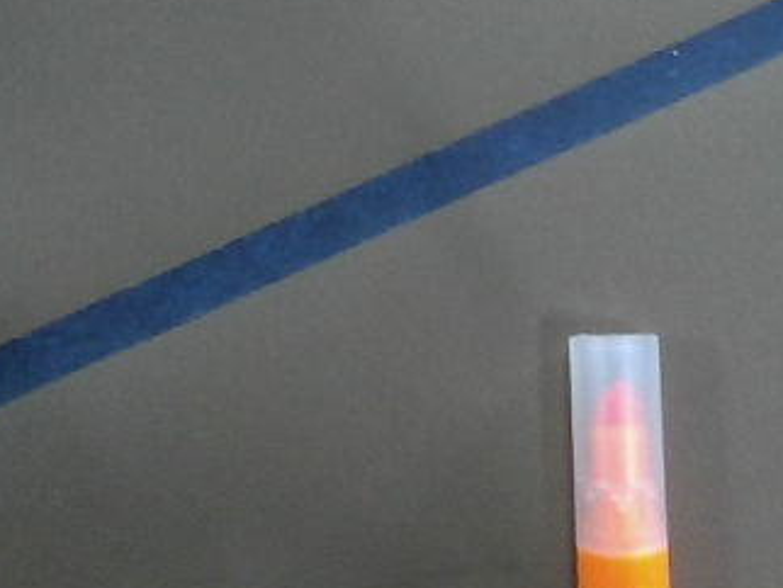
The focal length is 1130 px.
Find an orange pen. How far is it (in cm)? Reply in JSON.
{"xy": [618, 411], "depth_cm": 19.3}
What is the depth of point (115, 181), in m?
0.208
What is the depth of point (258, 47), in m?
0.211
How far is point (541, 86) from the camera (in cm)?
21.0
